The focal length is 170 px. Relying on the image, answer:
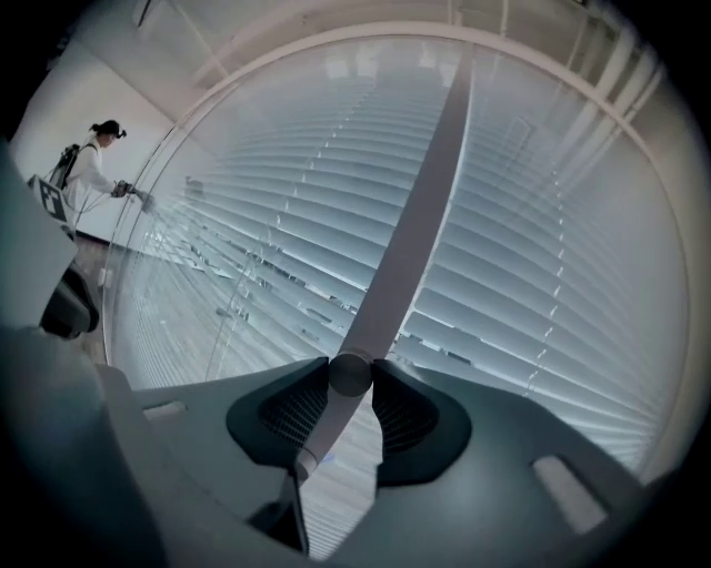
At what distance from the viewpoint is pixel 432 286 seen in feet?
0.50

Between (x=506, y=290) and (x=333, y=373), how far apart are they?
7.10 inches

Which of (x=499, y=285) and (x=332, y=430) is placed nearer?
(x=332, y=430)

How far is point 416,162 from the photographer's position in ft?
0.61

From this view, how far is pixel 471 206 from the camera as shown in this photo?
0.16 metres

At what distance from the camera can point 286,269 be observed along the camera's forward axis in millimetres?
199

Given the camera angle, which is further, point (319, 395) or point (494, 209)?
point (494, 209)

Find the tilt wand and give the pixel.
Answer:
[418,211]

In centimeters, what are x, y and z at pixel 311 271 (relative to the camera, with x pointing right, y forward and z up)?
(-4.9, 18.9, 1.0)

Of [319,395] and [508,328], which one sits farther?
[508,328]

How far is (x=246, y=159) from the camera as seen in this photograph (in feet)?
0.90

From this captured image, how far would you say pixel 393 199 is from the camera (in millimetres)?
182

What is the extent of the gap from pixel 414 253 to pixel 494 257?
0.11 metres

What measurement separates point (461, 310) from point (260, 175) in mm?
361

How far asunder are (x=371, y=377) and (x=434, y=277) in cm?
10.8

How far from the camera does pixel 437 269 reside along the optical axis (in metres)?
0.15

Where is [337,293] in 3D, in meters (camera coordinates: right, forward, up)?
(-0.019, 0.177, -0.014)

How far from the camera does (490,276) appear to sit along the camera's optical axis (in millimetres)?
144
